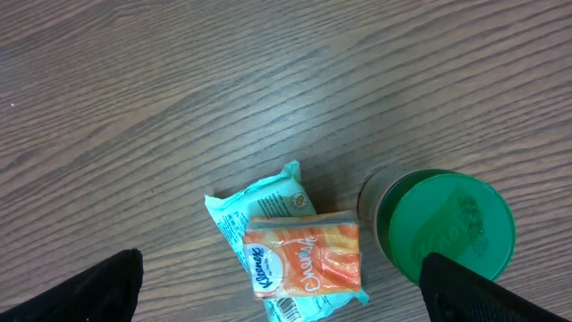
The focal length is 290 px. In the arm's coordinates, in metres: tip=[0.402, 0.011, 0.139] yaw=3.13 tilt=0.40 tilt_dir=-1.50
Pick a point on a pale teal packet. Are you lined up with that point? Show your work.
Pale teal packet: at (274, 198)
Where the gripper would land: (289, 205)
Gap right in the picture ~ -0.010 m
Gap up in the picture ~ 0.005 m
Picture right, in the arm's axes = (cos(yaw), sin(yaw)) = (cos(3.13), sin(3.13)) = (-1.000, 0.012)
Picture up, in the arm's axes = (-sin(yaw), cos(yaw)) = (-0.012, -1.000)
Move = gap right * picture right + gap up * picture up = -0.010 * (-1.000, 0.012) + 0.005 * (-0.012, -1.000) = (0.010, -0.005) m
Goal = tip + move = (0.402, 0.011) + (0.010, -0.005) = (0.412, 0.006) m
Length of the move = sqrt(0.010**2 + (-0.005)**2) = 0.011 m
Lined up (within 0.02 m)? 0.011 < 0.02, so yes
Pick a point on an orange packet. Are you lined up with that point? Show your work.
Orange packet: at (300, 249)
Where the gripper would land: (289, 205)
Gap right in the picture ~ 0.008 m
Gap up in the picture ~ -0.021 m
Picture right, in the arm's axes = (cos(yaw), sin(yaw)) = (cos(3.13), sin(3.13)) = (-1.000, 0.012)
Picture up, in the arm's axes = (-sin(yaw), cos(yaw)) = (-0.012, -1.000)
Move = gap right * picture right + gap up * picture up = 0.008 * (-1.000, 0.012) + (-0.021) * (-0.012, -1.000) = (-0.008, 0.021) m
Goal = tip + move = (0.402, 0.011) + (-0.008, 0.021) = (0.394, 0.032) m
Length of the move = sqrt((-0.008)**2 + 0.021**2) = 0.022 m
Lined up (within 0.02 m)? 0.022 >= 0.02, so no
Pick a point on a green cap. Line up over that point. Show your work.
Green cap: at (451, 217)
Where the gripper would land: (289, 205)
Gap right in the picture ~ 0.086 m
Gap up in the picture ~ 0.004 m
Picture right, in the arm's axes = (cos(yaw), sin(yaw)) = (cos(3.13), sin(3.13)) = (-1.000, 0.012)
Picture up, in the arm's axes = (-sin(yaw), cos(yaw)) = (-0.012, -1.000)
Move = gap right * picture right + gap up * picture up = 0.086 * (-1.000, 0.012) + 0.004 * (-0.012, -1.000) = (-0.086, -0.003) m
Goal = tip + move = (0.402, 0.011) + (-0.086, -0.003) = (0.316, 0.008) m
Length of the move = sqrt((-0.086)**2 + (-0.003)**2) = 0.086 m
Lined up before the move (within 0.02 m)? 0.086 >= 0.02, so no
